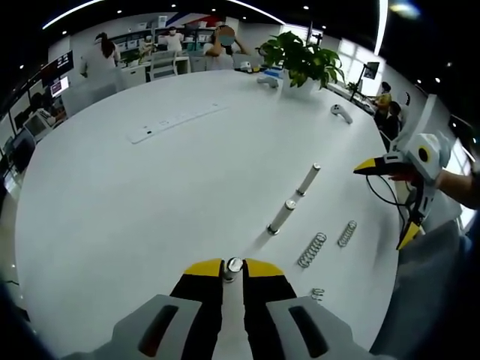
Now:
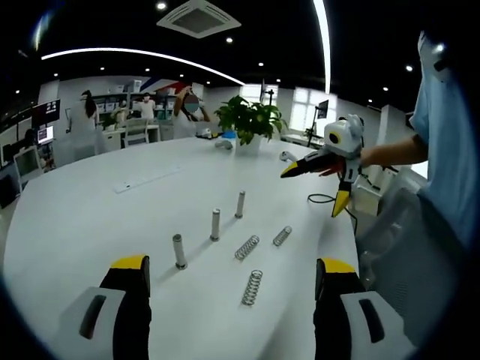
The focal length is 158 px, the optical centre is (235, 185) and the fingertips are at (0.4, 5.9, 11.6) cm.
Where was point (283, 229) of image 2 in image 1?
[347, 225]
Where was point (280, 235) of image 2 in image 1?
[345, 234]
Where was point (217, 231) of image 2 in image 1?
[280, 224]
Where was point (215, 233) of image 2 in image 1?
[276, 225]
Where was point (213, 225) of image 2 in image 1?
[277, 216]
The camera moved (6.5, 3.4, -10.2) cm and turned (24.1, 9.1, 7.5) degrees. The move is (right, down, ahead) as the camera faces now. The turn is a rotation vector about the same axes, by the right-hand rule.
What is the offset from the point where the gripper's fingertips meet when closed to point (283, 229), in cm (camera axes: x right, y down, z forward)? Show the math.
Match in image 1: (347, 225)
Lens distortion: too large to triangulate
Depth by eye ≈ 28.4 cm
Right of the camera ≈ 9.1 cm
Down from the camera ≈ 8.4 cm
From the fingertips = (right, down, depth) − fingertips = (9.1, 8.4, 28.4) − (0.4, 5.9, 11.6) = (8.7, 2.5, 16.8) cm
Is that point where the fingertips would close? no
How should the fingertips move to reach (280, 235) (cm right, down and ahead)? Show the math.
Match in image 1: (345, 234)
Lens distortion: too large to triangulate
Depth by eye ≈ 26.7 cm
Right of the camera ≈ 8.2 cm
Down from the camera ≈ 9.0 cm
From the fingertips = (right, down, depth) − fingertips = (8.2, 9.0, 26.7) − (0.4, 5.9, 11.6) = (7.8, 3.1, 15.1) cm
Is that point where the fingertips would close? no
